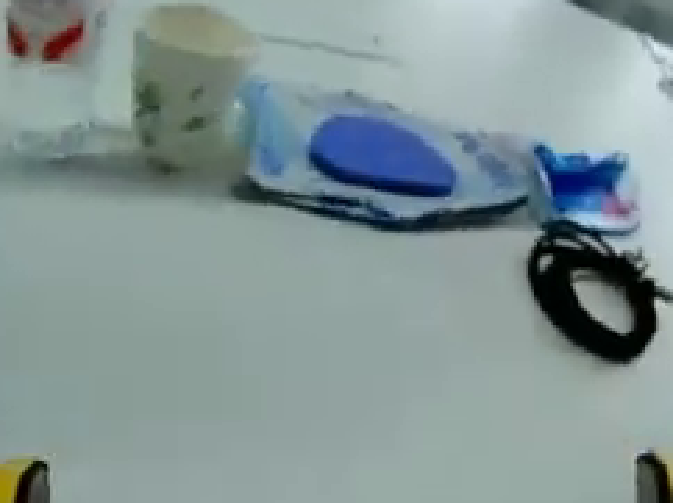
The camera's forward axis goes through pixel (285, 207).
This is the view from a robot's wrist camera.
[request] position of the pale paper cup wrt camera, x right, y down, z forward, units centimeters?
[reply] [-6.8, -8.5, 29.1]
